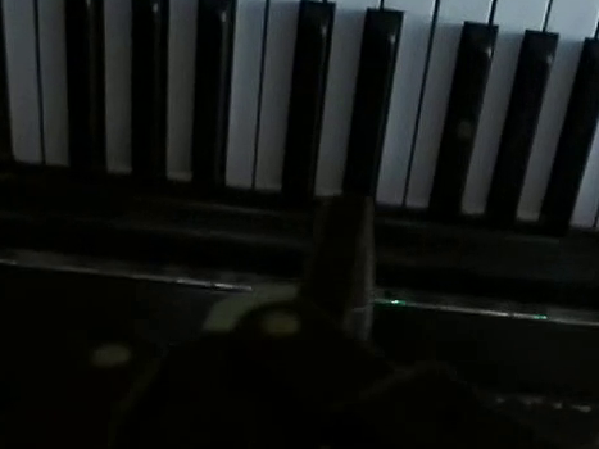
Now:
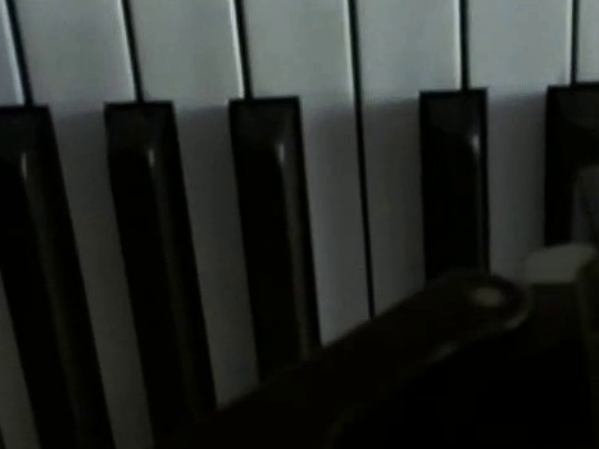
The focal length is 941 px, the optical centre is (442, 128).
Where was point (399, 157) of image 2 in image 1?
[285, 30]
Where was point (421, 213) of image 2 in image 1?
[292, 61]
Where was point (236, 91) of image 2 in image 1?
out of view
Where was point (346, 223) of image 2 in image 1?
[252, 60]
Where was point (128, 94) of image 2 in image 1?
out of view
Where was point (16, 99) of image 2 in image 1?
out of view
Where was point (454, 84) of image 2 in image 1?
out of view
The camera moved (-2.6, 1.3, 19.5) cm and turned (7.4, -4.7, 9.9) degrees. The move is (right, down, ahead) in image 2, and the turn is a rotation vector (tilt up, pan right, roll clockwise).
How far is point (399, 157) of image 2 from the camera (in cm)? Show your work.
Same point in image 1: (285, 30)
Lens distortion: small
Corrected for the turn = (285, 30) rotated by (-7.4, 4.7, -9.9) degrees = (360, 173)
Parallax in x = 360 - 399 = -39 px
Pixels from centre = 360 - 442 = -82 px
Depth = (focal length · move right - pixels from centre · move ahead) / parallax = (941 · (-2.6) - (-82) · 19.5) / (-39) = (-2446.6 - (-1599)) / (-39) = -847.6 / (-39) = 21.7 cm
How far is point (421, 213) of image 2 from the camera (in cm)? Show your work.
Same point in image 1: (292, 61)
Lens distortion: small
Corrected for the turn = (292, 61) rotated by (-7.4, 4.7, -9.9) degrees = (371, 202)
Parallax in x = 371 - 421 = -50 px
Pixels from centre = 371 - 442 = -71 px
Depth = (focal length · move right - pixels from centre · move ahead) / parallax = (941 · (-2.6) - (-71) · 19.5) / (-50) = (-2446.6 - (-1384.5)) / (-50) = -1062.1 / (-50) = 21.2 cm
